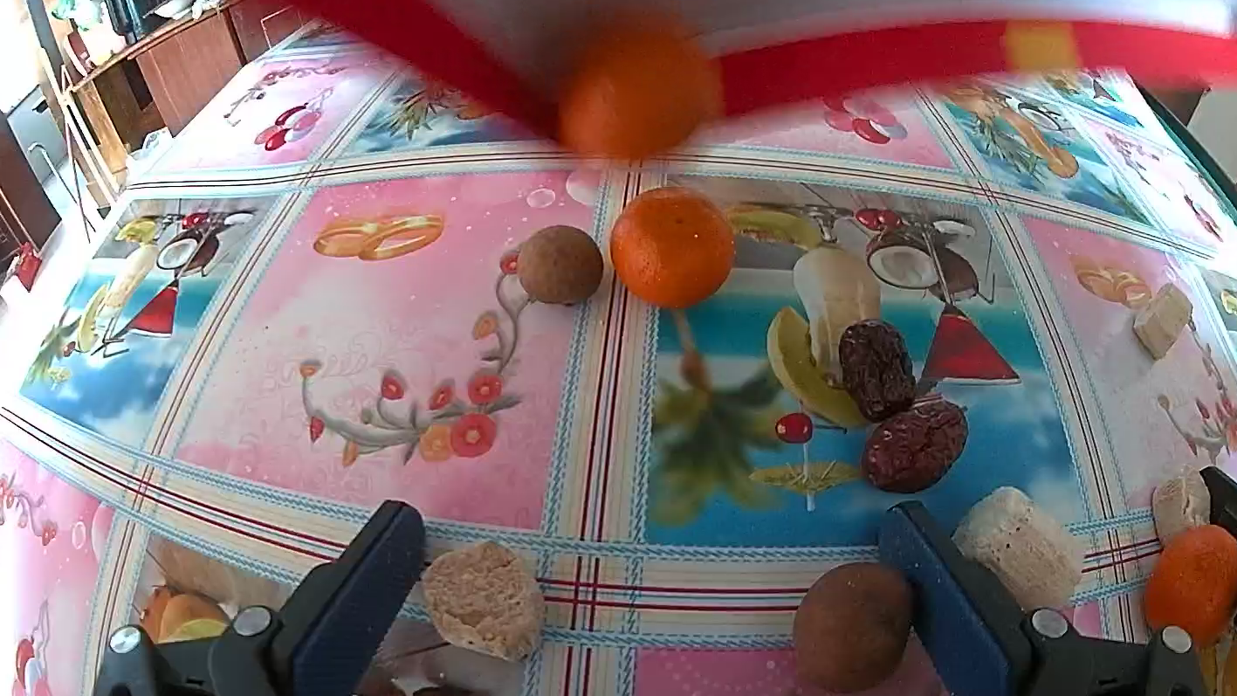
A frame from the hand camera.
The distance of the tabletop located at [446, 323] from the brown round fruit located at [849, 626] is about 124 millimeters.
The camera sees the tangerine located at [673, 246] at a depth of 128 millimeters.
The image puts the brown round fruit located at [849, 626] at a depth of 80 millimeters.
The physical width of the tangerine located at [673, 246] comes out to 31 millimeters.
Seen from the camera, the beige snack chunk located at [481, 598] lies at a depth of 89 millimeters.
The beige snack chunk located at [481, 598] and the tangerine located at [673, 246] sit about 90 millimeters from each other.
